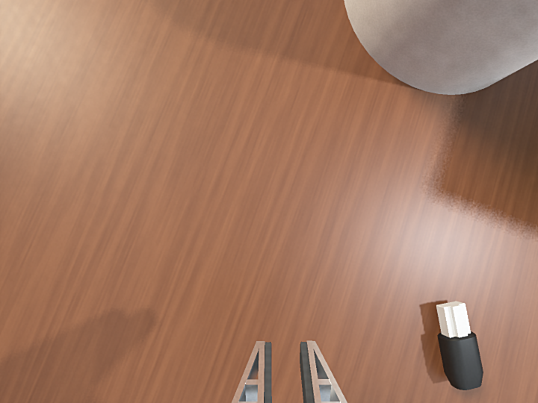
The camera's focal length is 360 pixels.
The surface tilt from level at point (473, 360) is 2 degrees.
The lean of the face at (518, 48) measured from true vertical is 1 degree.
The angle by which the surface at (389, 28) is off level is 89 degrees.
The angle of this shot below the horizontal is 80 degrees.
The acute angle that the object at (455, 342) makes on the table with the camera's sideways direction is 81 degrees.
